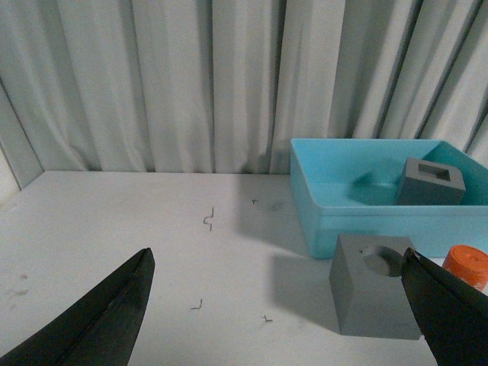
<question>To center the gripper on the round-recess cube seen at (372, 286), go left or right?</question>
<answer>right</answer>
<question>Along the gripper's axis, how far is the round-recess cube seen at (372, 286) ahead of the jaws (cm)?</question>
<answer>14.4</answer>
